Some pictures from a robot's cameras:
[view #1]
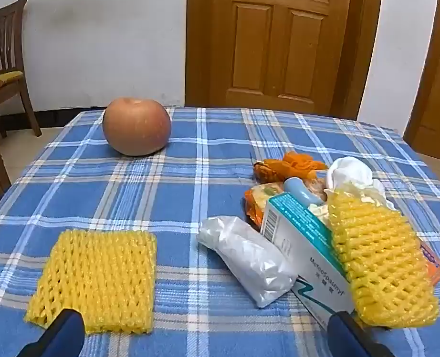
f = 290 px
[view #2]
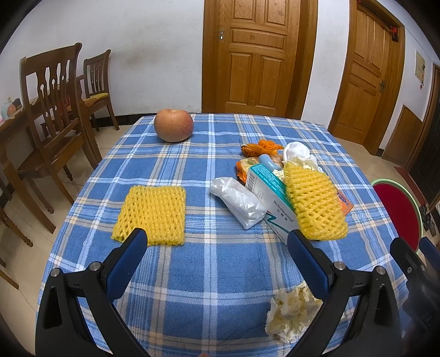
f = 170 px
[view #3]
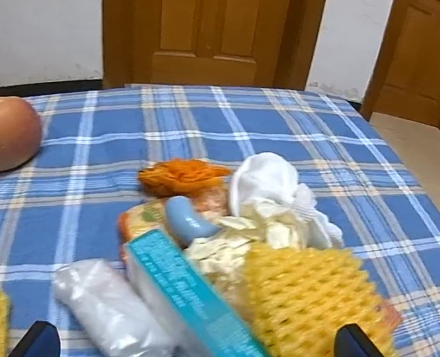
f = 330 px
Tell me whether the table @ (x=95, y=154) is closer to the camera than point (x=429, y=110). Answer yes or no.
Yes
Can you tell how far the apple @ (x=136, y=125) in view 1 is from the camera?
296 mm
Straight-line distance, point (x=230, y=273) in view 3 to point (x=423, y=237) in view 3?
202 mm
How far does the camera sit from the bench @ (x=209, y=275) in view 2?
146 mm
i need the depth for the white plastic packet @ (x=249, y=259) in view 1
173 mm
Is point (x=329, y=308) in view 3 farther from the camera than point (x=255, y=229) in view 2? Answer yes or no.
No
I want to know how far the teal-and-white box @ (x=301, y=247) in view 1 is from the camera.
169 mm
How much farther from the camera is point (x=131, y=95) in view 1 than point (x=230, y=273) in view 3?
1454 mm
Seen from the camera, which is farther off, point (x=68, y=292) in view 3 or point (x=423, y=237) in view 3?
Point (x=423, y=237) in view 3
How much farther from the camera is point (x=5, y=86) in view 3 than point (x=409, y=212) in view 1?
1127 mm
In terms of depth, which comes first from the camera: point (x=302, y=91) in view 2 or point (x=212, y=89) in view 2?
Point (x=302, y=91) in view 2
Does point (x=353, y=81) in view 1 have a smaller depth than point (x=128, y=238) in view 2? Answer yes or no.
No
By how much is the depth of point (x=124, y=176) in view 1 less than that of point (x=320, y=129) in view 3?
75 mm
